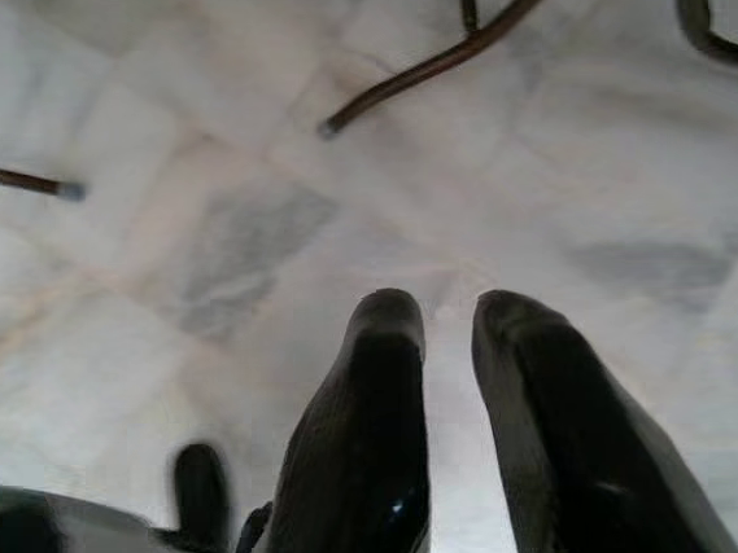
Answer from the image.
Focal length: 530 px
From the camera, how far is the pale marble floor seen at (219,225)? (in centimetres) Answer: The pale marble floor seen at (219,225) sits about 72.0 centimetres away.
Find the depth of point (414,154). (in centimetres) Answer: About 70.9 centimetres from the camera.
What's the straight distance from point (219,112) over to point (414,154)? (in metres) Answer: Around 0.308 metres, point to point.
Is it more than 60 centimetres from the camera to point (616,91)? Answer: Yes
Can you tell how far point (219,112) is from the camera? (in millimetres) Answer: 787 millimetres from the camera.
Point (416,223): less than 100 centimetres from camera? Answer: Yes
